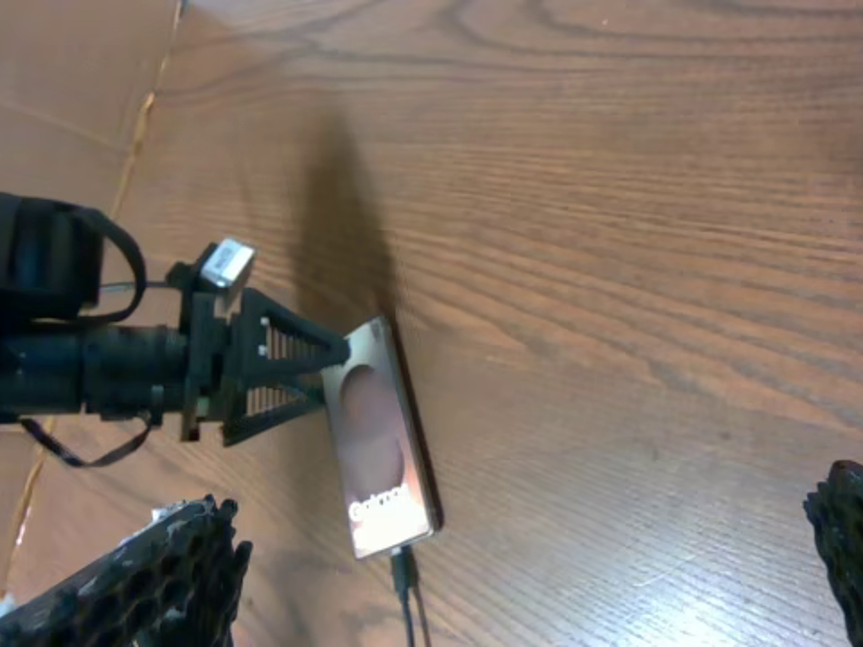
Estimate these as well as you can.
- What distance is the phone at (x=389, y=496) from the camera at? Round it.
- About 16 in.
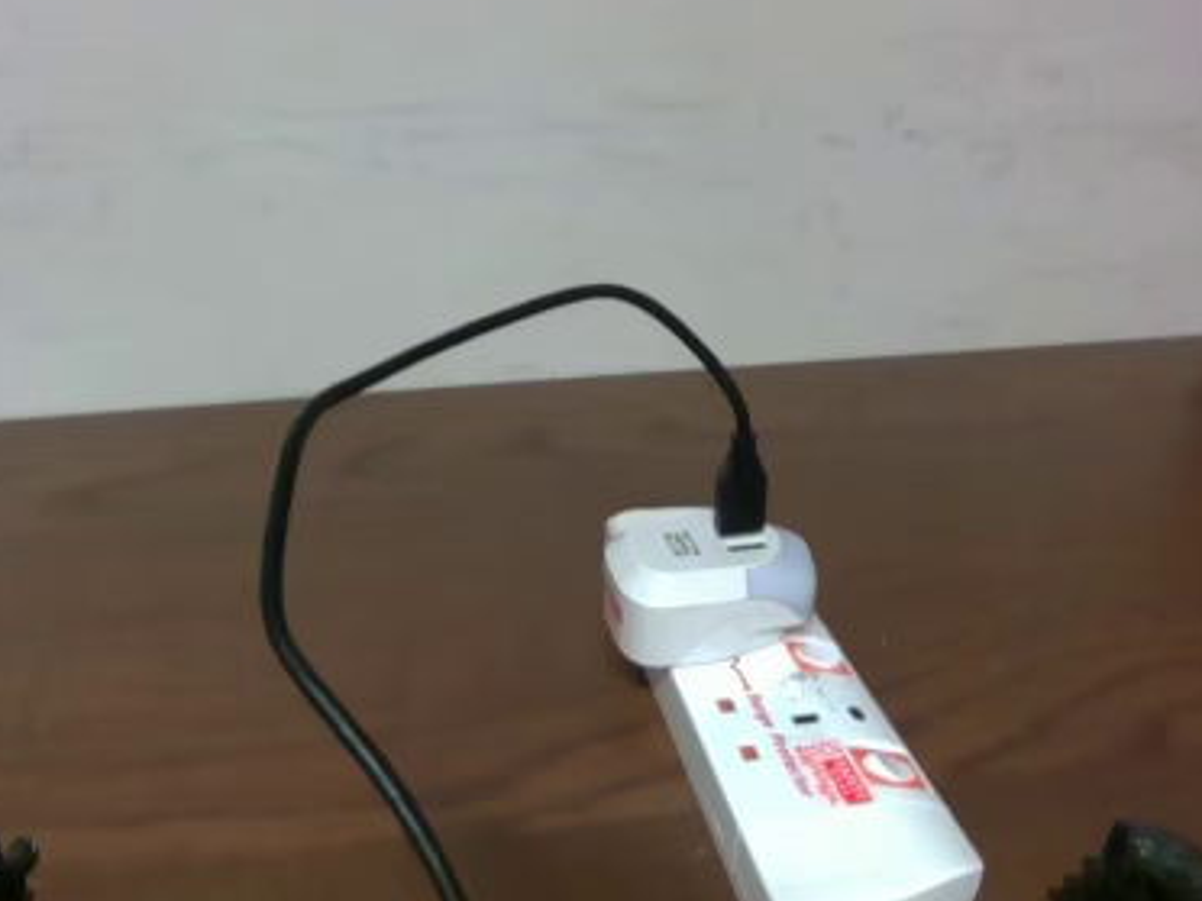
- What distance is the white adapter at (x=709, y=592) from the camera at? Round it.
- About 13 in.
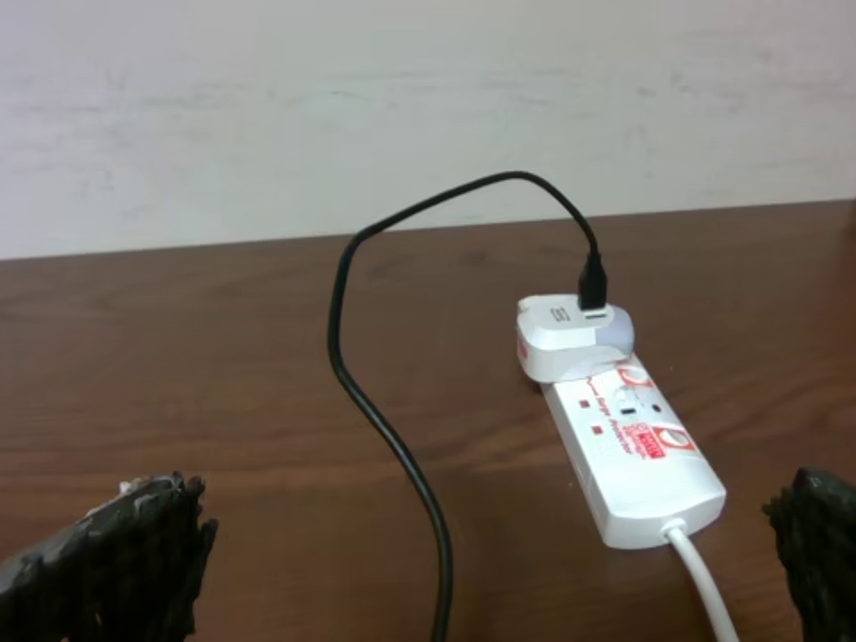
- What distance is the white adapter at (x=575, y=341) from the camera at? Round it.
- About 13 in.
